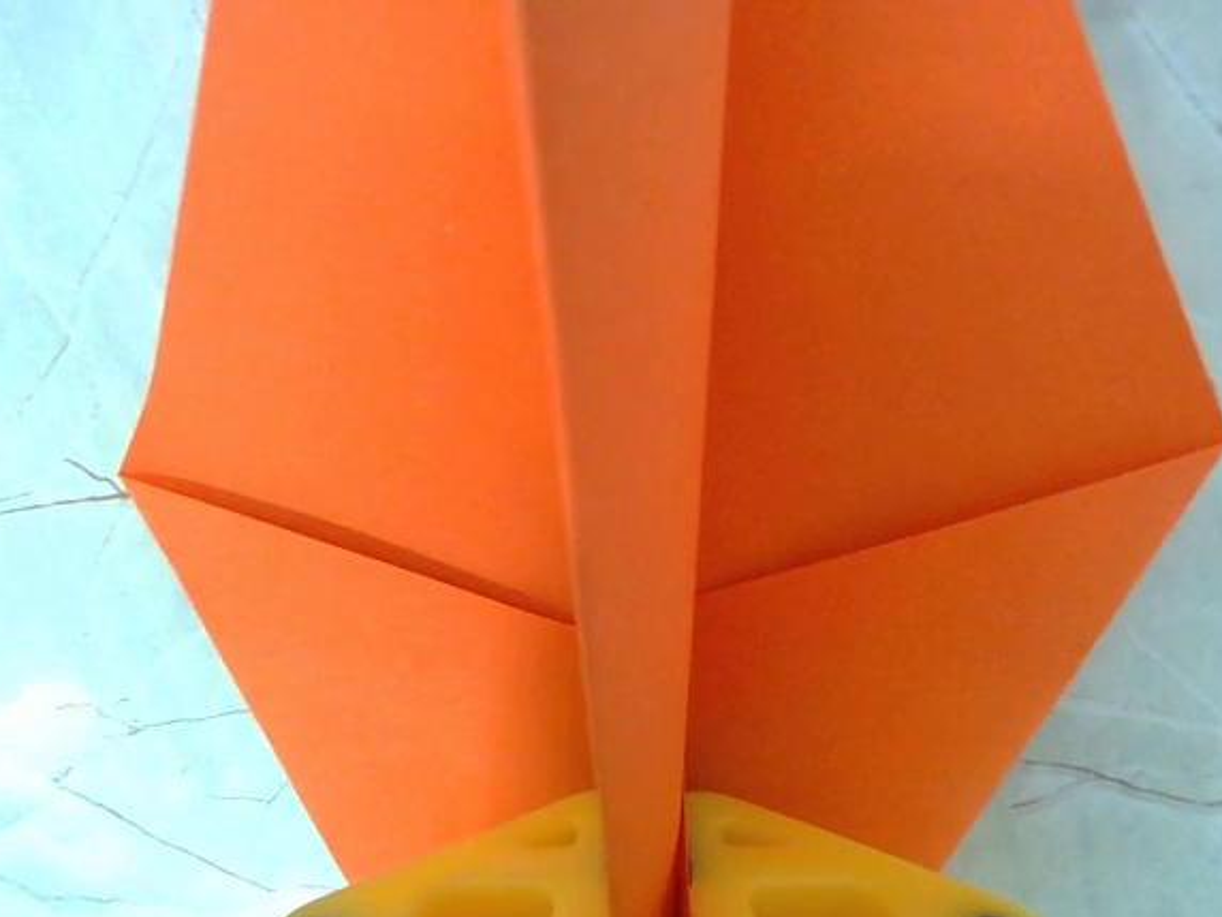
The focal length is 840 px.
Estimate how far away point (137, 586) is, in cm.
9.7
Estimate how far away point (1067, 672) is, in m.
0.080
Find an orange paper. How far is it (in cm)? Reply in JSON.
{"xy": [742, 298], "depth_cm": 7.6}
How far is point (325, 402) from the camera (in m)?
0.086
